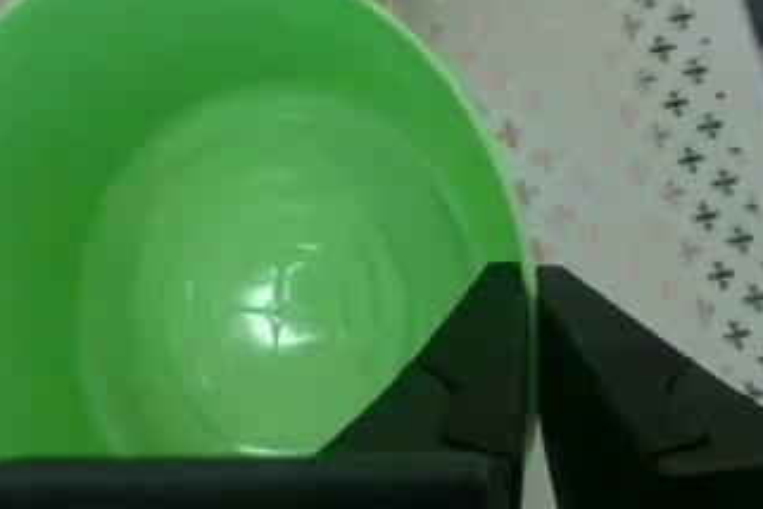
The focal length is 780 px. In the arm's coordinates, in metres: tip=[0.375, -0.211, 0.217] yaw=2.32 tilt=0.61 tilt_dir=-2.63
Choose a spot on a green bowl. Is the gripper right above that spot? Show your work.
Green bowl: at (177, 253)
Going straight down, the gripper lands at: (438, 320)
Offset right in the image ≈ -0.057 m
Offset up in the image ≈ 0.012 m
Image right, in the arm's axes = (cos(yaw), sin(yaw)) = (cos(2.32), sin(2.32)) = (-0.681, 0.732)
Image up, in the arm's axes = (-sin(yaw), cos(yaw)) = (-0.732, -0.681)
Move = offset right × image right + offset up × image up = -0.057 × (-0.681, 0.732) + 0.012 × (-0.732, -0.681) = (0.030, -0.050) m
Goal = tip + move = (0.375, -0.211) + (0.030, -0.050) = (0.405, -0.261) m
Length of the move = √(0.030² + (-0.050)²) = 0.058 m
Lined up (within 0.02 m)? 0.058 ≥ 0.02, so no
